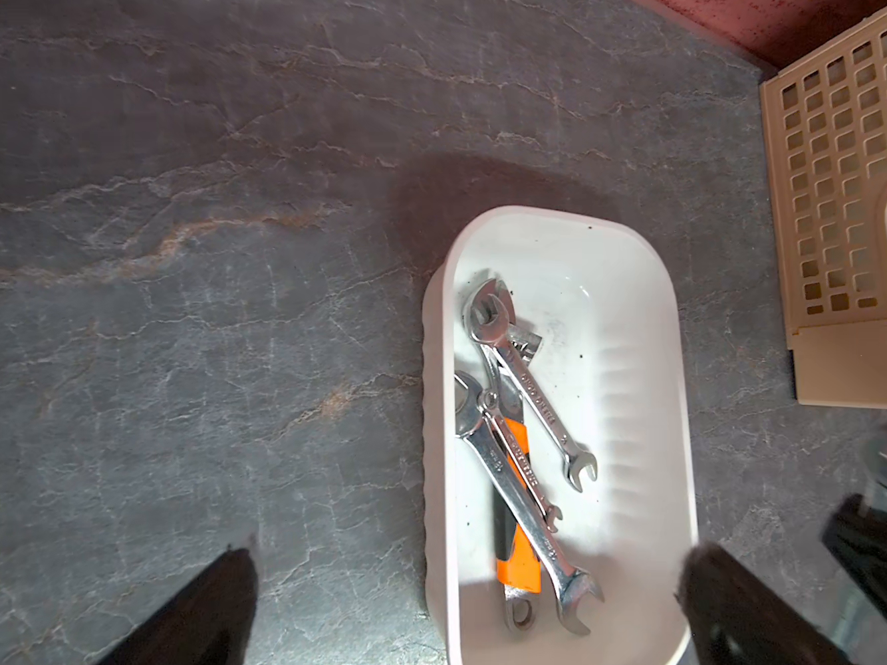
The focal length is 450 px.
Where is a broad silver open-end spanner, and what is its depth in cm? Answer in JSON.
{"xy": [486, 310], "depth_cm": 28.6}
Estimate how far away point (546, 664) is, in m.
0.25
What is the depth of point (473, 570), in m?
0.27
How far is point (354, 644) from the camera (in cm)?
24.1
